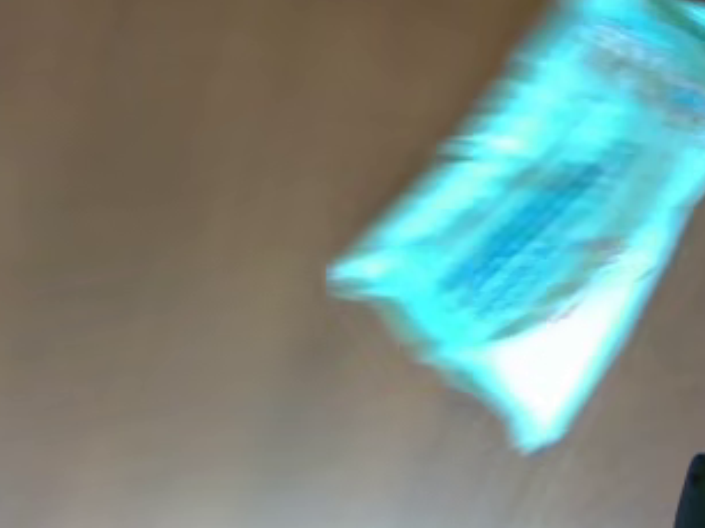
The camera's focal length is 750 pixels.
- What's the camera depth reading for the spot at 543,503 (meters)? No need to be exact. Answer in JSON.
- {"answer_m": 0.24}
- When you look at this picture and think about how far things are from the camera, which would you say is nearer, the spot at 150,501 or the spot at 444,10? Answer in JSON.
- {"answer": "spot at 444,10"}
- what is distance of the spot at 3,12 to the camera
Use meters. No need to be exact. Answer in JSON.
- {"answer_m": 0.33}
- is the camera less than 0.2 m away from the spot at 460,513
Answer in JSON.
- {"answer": false}
